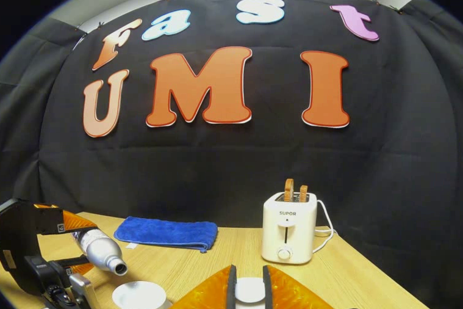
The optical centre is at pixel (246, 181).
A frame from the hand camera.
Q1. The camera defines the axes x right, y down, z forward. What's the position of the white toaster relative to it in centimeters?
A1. (9.3, 8.6, 40.3)

